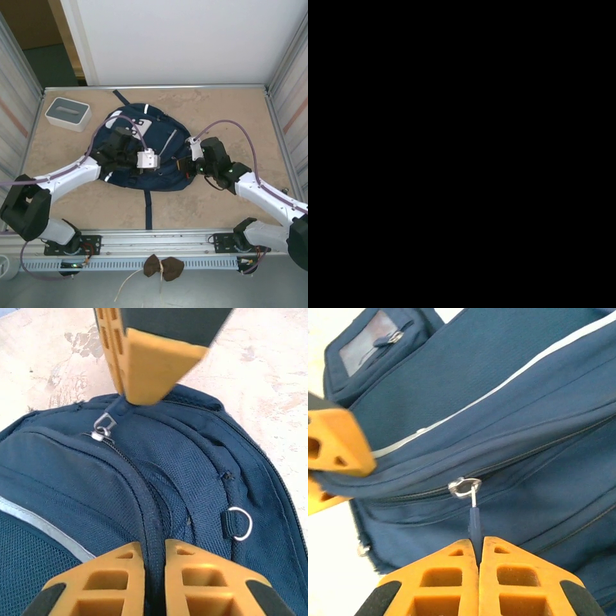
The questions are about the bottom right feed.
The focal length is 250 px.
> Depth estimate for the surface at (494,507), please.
12.4 cm
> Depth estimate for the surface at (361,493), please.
12.3 cm
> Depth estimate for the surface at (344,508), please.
32.8 cm
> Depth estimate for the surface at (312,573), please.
31.6 cm
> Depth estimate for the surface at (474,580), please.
6.4 cm
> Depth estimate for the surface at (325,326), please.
54.5 cm
